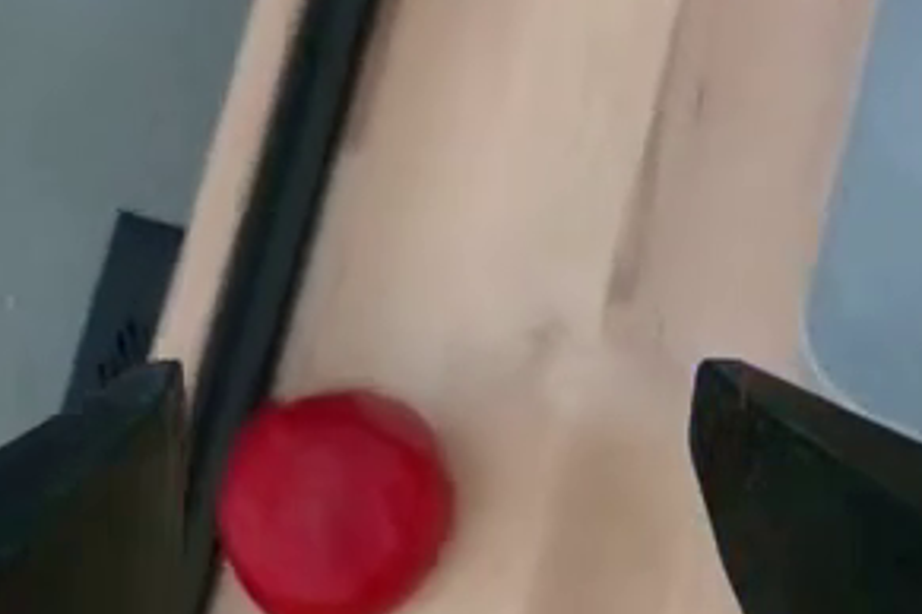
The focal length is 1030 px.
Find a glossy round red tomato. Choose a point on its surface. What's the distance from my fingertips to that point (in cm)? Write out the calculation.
Where the fingertips would meet: pixel (441, 415), depth ~ 11.0 cm
Glossy round red tomato: pixel (334, 507), depth ~ 25.9 cm
Forward = object depth - fingertip depth = 25.9 - 11.0 = 14.9 cm
Right of the fingertips ~ -1.3 cm
Down from the fingertips ~ 5.0 cm
Straight-line distance = sqrt(forward**2 + right**2 + down**2) = sqrt(14.9**2 + (-1.3)**2 + 5.0**2) = 15.8 cm
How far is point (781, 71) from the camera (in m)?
0.295
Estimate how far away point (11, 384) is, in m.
1.361
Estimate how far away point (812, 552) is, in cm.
8.3
